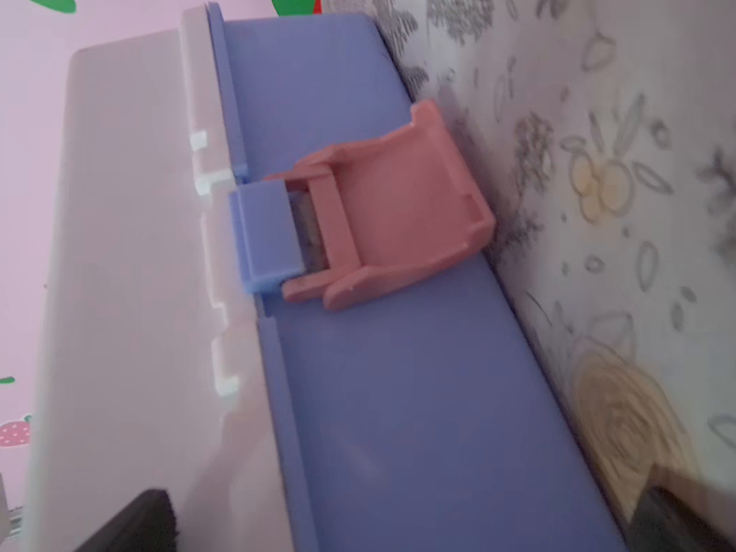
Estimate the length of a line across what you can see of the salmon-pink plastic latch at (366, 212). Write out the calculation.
True size ~ 4.7 cm
Edge pixels: (334, 146), (403, 286)
Apparent size = sqrt((403 - 334)**2 + (286 - 146)**2) = 156 px
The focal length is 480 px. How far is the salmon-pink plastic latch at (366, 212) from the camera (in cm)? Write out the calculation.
Distance from the camera = focal length * true size / apparent size = 480 * 4.7 / 156 = 14.5 cm
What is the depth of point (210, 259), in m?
0.132
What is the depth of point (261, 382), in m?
0.112
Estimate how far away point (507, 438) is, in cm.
11.5
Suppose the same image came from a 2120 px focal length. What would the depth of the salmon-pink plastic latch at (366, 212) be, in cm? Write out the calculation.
Distance from the camera = focal length * true size / apparent size = 2120 * 4.7 / 156 = 63.9 cm
